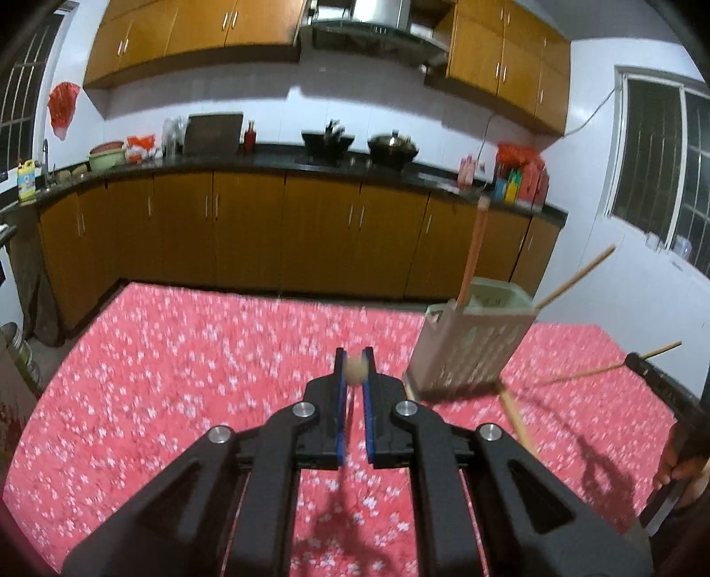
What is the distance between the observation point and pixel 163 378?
0.262 metres

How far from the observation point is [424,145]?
1.748m

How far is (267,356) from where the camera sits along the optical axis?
34.0 cm

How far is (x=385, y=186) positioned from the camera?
1.327 meters

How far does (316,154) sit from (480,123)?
1.342m

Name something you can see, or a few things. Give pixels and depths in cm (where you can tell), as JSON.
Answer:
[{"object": "wooden chopstick", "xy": [356, 372]}, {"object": "beige perforated utensil holder", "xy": [470, 346], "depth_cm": 27.6}, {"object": "red floral tablecloth", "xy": [177, 377], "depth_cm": 27.1}, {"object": "reddish chopstick", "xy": [472, 253]}]

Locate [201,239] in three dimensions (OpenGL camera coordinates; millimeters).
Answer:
(-836, 277, -1309)

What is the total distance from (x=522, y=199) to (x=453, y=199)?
0.775 m

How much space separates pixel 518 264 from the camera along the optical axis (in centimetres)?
168.9

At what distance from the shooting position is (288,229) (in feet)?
4.500

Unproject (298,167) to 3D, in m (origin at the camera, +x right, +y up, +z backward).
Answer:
(-0.271, 0.598, -1.226)

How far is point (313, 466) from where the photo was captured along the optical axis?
0.064 meters

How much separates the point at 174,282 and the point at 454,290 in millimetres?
1796

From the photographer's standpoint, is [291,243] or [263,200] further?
[291,243]

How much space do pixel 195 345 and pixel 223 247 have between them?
118.4cm

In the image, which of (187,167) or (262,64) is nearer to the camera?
(187,167)

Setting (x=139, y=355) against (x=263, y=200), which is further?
(x=263, y=200)

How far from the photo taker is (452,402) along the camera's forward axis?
32.0 cm
